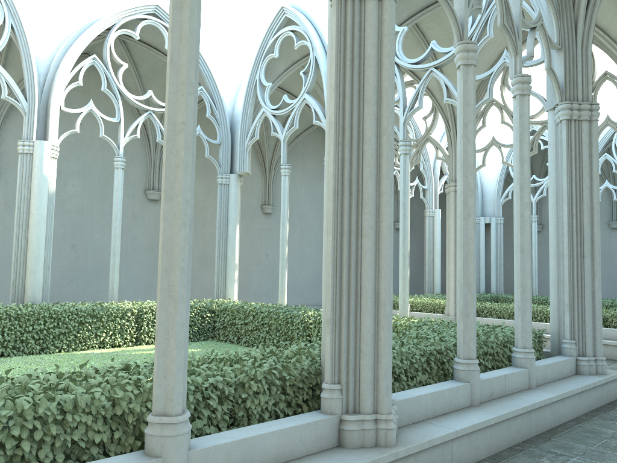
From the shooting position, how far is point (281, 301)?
1191 centimetres

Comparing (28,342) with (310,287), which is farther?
(310,287)

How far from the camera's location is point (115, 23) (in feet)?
38.6

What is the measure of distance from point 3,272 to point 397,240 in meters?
16.8

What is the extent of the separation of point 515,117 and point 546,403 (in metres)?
3.32

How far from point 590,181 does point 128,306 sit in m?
8.40

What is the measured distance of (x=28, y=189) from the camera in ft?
34.0

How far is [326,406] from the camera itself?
3.97m

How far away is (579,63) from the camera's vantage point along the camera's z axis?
751 centimetres

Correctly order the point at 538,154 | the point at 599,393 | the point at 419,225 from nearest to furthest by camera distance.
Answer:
the point at 599,393 < the point at 538,154 < the point at 419,225

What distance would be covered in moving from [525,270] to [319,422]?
3.60 m

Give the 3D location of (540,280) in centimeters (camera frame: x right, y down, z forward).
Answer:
(1083, 229, 2497)

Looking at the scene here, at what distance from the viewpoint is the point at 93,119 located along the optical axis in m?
15.6

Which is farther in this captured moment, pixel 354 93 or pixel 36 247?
pixel 36 247

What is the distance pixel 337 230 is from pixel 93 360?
21.3 ft

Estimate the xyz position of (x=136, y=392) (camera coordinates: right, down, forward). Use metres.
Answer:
(-1.08, 1.01, 3.35)

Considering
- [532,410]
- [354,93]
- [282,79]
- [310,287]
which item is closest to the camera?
[354,93]

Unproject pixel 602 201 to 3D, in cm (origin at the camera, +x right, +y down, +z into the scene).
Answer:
(1280, -130, 2324)

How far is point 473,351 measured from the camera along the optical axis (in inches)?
210

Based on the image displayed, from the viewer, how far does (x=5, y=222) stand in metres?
13.9

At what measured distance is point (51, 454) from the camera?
9.68 ft

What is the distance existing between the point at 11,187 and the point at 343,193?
41.9ft

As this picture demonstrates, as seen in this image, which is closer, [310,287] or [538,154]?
[310,287]
